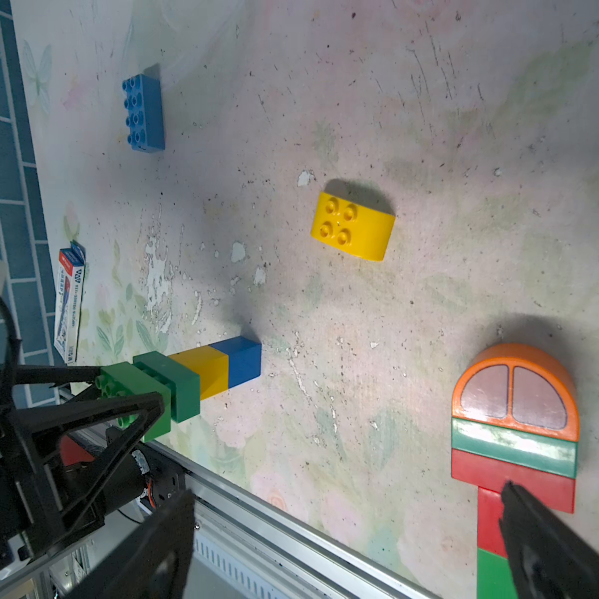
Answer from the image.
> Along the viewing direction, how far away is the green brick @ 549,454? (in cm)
approximately 17.3 centimetres
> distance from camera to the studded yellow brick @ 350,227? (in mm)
approximately 234 millimetres
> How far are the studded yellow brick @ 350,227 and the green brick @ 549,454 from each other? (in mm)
approximately 169 millimetres
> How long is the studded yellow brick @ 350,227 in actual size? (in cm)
approximately 5.6 centimetres
